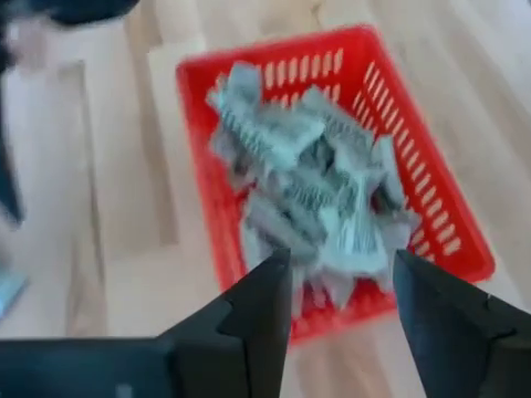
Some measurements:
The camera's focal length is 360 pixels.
To line the gripper up with the red tray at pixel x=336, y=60 in its own frame, it must move 2.5 in up.
